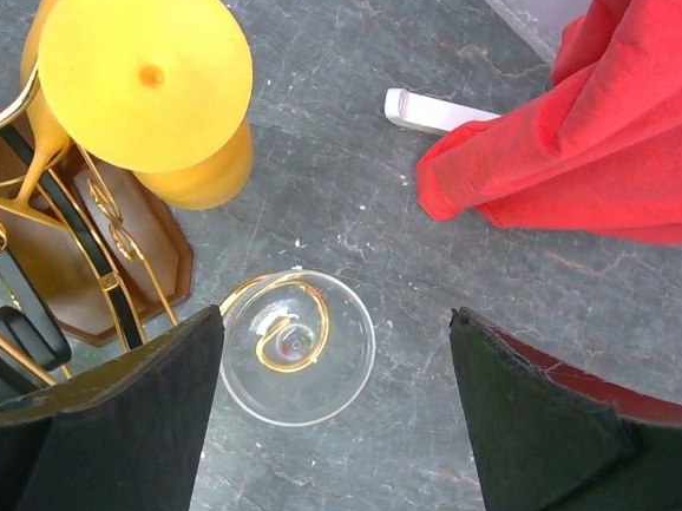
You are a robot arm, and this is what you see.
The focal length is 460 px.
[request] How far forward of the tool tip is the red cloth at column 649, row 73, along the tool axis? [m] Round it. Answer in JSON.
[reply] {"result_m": 0.10}
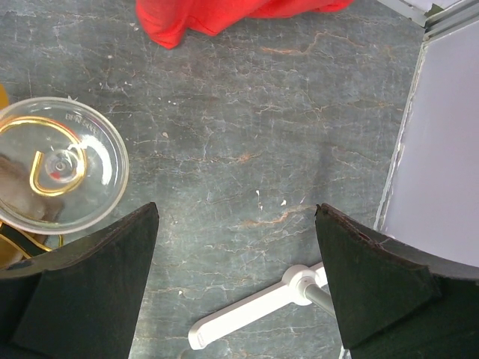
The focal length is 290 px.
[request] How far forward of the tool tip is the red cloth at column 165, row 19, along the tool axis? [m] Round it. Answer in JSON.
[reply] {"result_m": 0.27}
